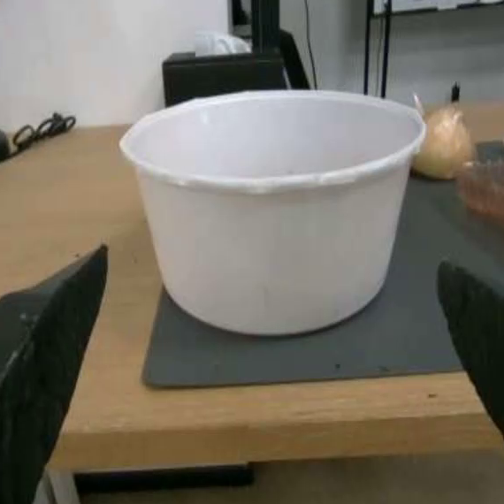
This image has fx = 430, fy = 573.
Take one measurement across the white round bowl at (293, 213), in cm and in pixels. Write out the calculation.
True size ≈ 17.0 cm
Edges: (146, 213), (399, 213)
Size in the image = 399 - 146 = 253 px
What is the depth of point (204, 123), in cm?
41.4
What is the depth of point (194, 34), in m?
0.798
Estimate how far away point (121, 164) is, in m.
0.642
